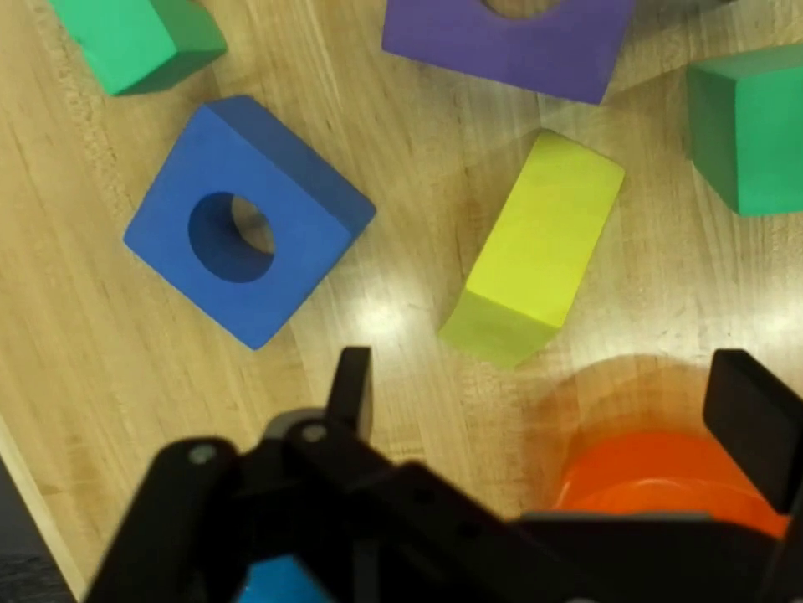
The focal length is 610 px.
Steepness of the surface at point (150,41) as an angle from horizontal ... 3°
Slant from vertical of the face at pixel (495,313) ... 46°
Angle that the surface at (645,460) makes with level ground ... 75°
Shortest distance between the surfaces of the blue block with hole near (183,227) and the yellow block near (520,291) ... 4.7 cm
